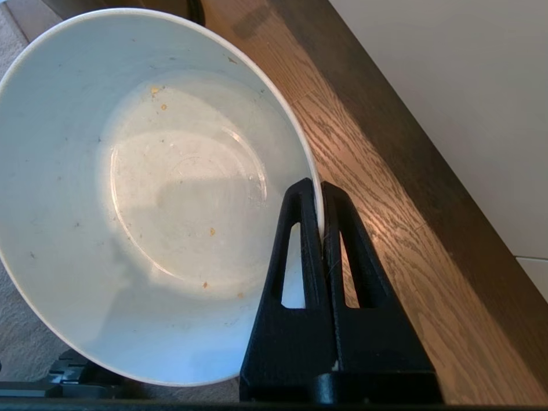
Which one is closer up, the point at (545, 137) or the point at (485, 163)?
the point at (545, 137)
